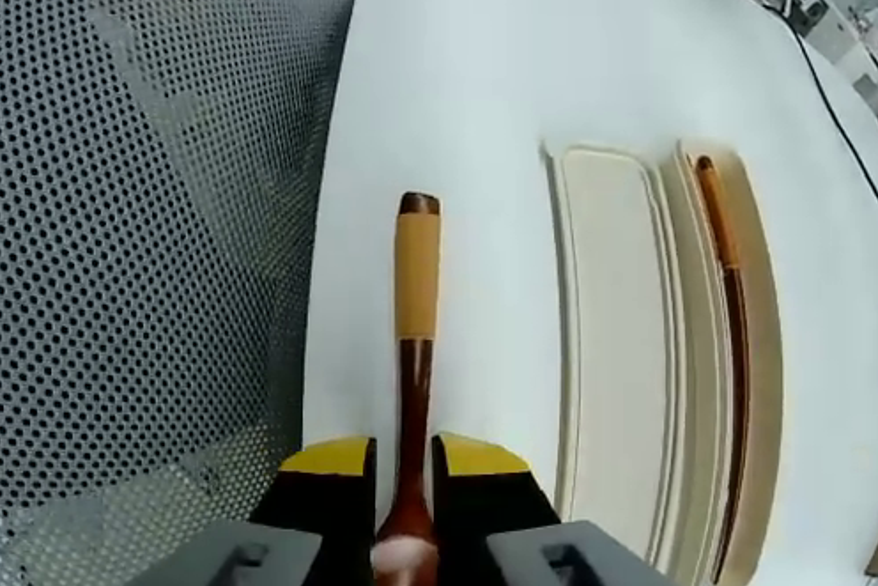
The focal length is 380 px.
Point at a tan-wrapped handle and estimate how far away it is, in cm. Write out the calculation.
Location: (418, 218)
Edges: (417, 193), (417, 337)
Apparent size = 337 − 193 = 144 px
Physical size ≈ 5.4 cm
Depth = focal length × physical size ÷ apparent size = 380 × 5.4 ÷ 144 = 14.2 cm
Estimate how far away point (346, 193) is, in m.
0.15
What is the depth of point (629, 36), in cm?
17.8
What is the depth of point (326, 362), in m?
0.13
